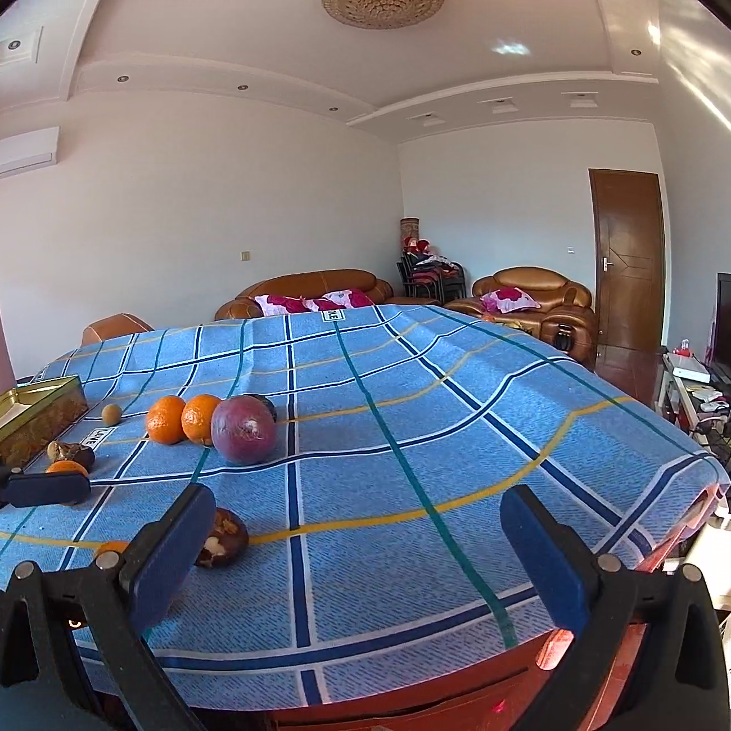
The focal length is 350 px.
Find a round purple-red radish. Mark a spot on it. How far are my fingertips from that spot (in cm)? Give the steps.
Where the fingertips would meet: at (359, 482), depth ≈ 12.9 cm
Round purple-red radish: at (244, 432), depth ≈ 23.2 cm
Forward = object depth − fingertip depth = 23.2 − 12.9 = 10.3 cm
Right of the fingertips ≈ -7.9 cm
Down from the fingertips ≈ -0.5 cm
Total distance = √(forward² + right² + down²) = √(10.3² + (-7.9)² + (-0.5)²) = 13.0 cm
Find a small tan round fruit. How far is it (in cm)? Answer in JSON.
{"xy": [110, 415], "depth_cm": 33.2}
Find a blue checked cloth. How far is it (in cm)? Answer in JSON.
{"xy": [379, 574], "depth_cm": 14.5}
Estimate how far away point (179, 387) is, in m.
0.44
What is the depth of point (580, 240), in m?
3.06
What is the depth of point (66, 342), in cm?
187.3
